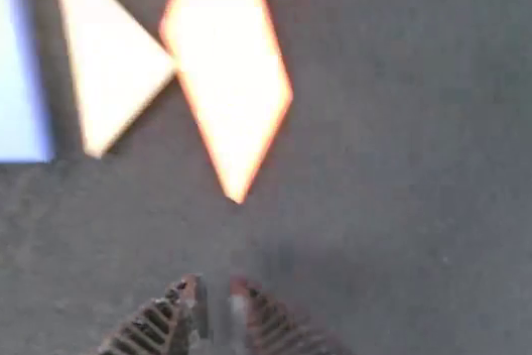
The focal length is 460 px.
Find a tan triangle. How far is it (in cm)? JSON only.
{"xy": [121, 67], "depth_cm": 12.4}
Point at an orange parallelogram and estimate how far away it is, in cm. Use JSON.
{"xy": [218, 33], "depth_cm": 12.4}
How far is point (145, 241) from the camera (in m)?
0.15
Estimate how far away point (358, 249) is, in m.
0.16
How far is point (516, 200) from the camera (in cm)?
16.2
